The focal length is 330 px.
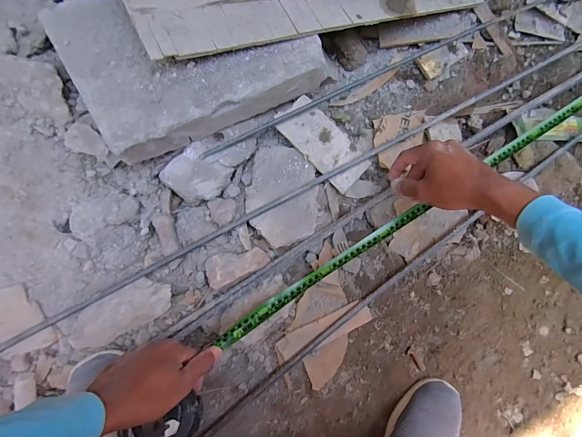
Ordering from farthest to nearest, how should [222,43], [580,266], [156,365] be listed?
1. [222,43]
2. [156,365]
3. [580,266]

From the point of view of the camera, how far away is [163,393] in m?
0.359

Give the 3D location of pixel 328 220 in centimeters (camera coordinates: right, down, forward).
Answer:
(6.4, 0.4, 54.1)

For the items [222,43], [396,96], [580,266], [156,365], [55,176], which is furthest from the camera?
[396,96]

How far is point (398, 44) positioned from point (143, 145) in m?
0.462

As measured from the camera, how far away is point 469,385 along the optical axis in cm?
51.5

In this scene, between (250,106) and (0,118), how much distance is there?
0.325 meters

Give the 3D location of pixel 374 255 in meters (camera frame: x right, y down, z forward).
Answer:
(0.139, 0.061, 0.536)

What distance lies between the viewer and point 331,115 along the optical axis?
572 mm

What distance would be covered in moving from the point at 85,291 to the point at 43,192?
0.149 metres

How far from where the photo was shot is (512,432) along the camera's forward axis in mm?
508

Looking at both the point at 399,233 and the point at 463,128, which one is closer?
the point at 399,233

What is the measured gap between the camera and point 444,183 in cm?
36.0

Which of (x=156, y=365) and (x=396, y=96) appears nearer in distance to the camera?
(x=156, y=365)

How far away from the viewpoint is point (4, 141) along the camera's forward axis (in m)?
0.484

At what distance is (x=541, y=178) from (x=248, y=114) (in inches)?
19.76

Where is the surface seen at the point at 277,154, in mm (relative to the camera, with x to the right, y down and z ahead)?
(-19, -101, 531)

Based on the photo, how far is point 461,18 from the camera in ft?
1.892

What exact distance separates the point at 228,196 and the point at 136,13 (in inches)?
10.06

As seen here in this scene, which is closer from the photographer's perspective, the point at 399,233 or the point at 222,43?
the point at 222,43

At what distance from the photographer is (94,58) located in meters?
0.432

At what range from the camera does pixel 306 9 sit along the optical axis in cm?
46.1

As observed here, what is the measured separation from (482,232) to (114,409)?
0.562 m
